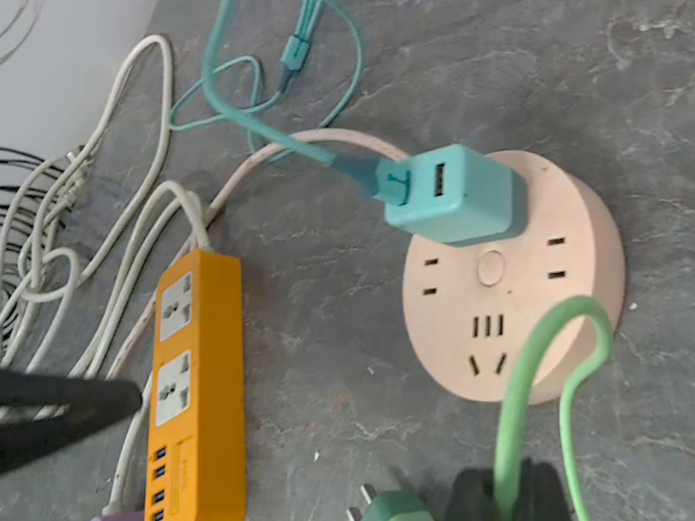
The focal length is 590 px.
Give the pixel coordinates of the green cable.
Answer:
[516, 418]

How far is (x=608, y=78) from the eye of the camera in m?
0.252

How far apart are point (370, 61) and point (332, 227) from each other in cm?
10.7

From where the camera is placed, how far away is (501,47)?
30.8cm

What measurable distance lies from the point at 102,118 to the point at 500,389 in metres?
0.593

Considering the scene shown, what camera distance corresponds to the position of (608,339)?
0.212 meters

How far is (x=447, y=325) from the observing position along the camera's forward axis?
262mm

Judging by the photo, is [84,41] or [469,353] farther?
[84,41]

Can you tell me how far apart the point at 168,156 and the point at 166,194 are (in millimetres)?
41

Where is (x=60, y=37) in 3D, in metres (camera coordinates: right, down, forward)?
(-0.304, -0.237, 0.727)

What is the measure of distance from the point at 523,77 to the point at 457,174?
0.363 ft

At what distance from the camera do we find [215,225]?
49.1 cm

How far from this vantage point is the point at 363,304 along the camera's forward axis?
34.8 centimetres

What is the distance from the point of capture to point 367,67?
39.5 cm

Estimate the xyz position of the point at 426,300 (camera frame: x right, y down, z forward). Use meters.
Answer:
(0.037, 0.016, 0.274)

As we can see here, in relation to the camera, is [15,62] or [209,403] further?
[15,62]

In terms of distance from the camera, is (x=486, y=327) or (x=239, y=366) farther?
(x=239, y=366)

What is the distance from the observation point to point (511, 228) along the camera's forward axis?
0.766 feet
